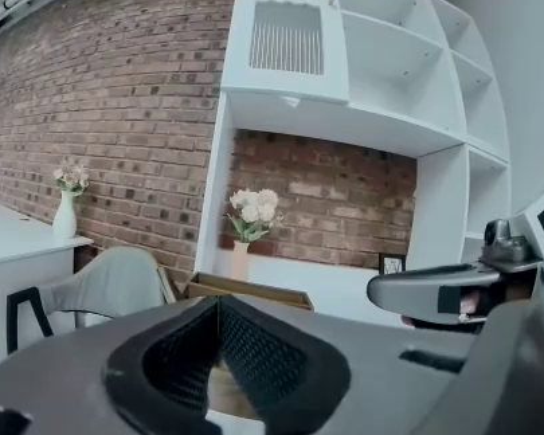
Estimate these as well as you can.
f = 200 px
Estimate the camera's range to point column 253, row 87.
0.405 meters, roughly.
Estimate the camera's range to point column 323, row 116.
0.511 meters, roughly.
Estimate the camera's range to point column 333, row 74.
0.422 meters, roughly.
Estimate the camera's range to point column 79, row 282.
0.500 meters, roughly.
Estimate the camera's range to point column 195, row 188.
0.719 meters, roughly.
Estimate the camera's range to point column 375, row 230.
0.802 meters, roughly.
